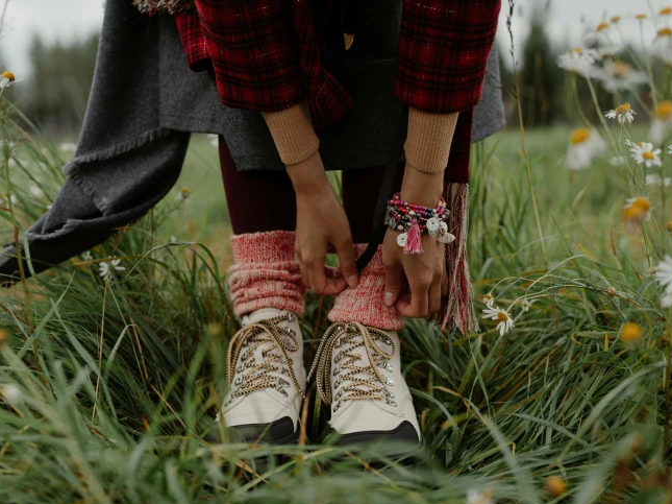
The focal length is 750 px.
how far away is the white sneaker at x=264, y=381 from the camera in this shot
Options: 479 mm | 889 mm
889 mm
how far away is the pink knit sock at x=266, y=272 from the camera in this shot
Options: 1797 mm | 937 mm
937 mm
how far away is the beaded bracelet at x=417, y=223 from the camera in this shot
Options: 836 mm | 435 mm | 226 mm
836 mm
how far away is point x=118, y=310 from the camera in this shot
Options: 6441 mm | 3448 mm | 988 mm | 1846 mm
988 mm
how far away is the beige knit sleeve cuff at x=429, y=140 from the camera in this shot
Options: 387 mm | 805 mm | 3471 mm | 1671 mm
805 mm
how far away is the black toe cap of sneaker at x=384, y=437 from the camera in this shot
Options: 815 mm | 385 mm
815 mm
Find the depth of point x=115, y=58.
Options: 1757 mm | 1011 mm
1011 mm
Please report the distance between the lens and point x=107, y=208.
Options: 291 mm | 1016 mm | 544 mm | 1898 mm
1016 mm
